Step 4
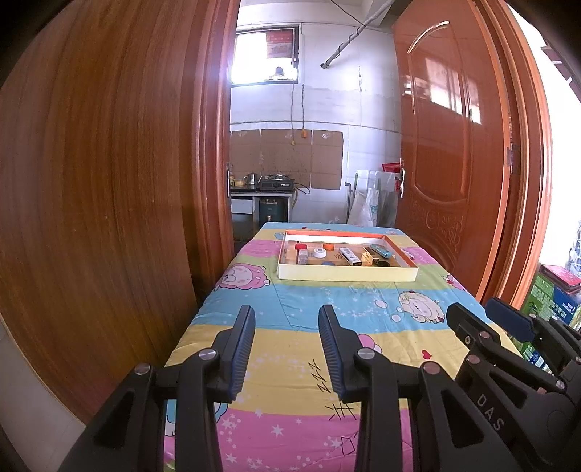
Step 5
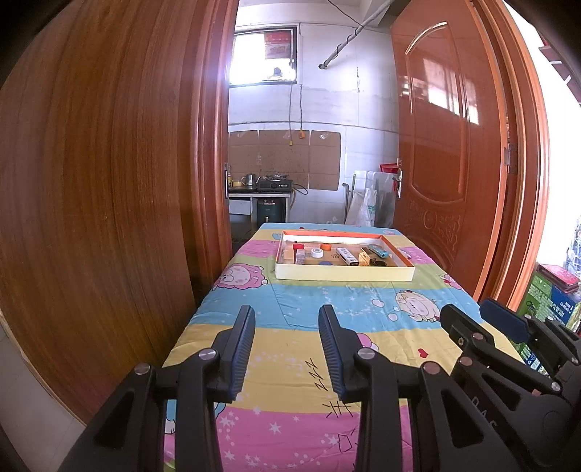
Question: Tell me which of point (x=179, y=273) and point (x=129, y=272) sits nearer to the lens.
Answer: point (x=129, y=272)

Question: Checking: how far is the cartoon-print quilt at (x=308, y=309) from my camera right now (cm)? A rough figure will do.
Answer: approx. 35 cm

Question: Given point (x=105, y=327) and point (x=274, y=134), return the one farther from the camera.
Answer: point (x=274, y=134)

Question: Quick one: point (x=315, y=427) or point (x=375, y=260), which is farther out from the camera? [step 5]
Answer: point (x=375, y=260)

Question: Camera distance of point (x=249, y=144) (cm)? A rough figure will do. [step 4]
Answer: approx. 222 cm

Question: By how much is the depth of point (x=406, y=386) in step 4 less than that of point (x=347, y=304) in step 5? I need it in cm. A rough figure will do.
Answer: 30 cm

